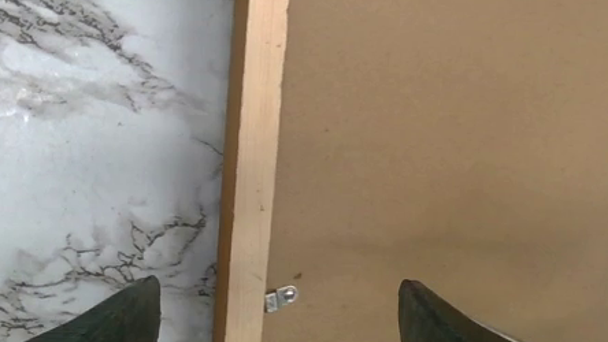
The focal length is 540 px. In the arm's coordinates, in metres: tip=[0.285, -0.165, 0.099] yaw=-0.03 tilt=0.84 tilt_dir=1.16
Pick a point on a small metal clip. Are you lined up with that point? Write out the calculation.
Small metal clip: at (285, 296)
Spot straight below the gripper: (228, 260)
Offset right in the picture ≈ 0.027 m
Offset up in the picture ≈ -0.018 m
Picture right, in the arm's axes = (cos(yaw), sin(yaw)) = (cos(-0.03), sin(-0.03)) = (1.000, -0.030)
Picture up, in the arm's axes = (-sin(yaw), cos(yaw)) = (0.030, 1.000)
Move = offset right × picture right + offset up × picture up = 0.027 × (1.000, -0.030) + (-0.018) × (0.030, 1.000) = (0.026, -0.019) m
Target = tip + move = (0.285, -0.165) + (0.026, -0.019) = (0.311, -0.184) m
Length of the move = √(0.026² + (-0.019)²) = 0.032 m
Lined up (within 0.02 m)? 0.032 ≥ 0.02, so no
